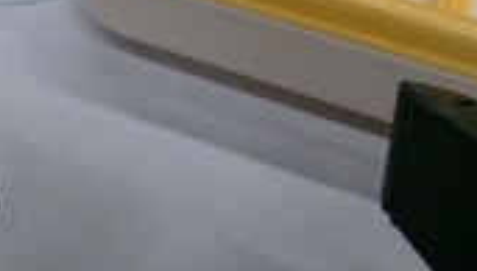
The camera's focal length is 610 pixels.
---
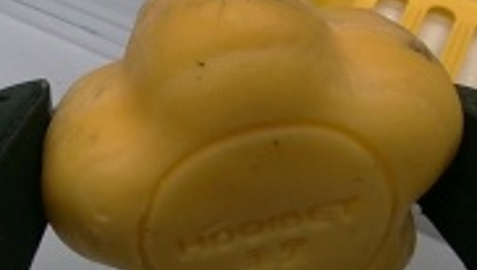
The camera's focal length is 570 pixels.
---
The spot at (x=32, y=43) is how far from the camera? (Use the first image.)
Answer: 146 mm
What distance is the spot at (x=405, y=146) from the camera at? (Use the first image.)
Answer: 97 mm
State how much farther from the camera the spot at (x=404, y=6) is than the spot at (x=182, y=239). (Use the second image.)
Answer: 138 mm
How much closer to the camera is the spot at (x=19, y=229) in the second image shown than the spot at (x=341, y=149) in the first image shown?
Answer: 67 mm
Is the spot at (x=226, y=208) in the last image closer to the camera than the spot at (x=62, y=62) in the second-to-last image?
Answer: yes
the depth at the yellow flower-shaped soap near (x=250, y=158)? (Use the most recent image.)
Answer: 72 mm
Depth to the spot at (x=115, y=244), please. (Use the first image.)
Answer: 121 mm
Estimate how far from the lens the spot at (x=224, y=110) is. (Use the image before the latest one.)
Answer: 144 mm
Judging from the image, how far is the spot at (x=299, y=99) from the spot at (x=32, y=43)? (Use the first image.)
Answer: 67 mm
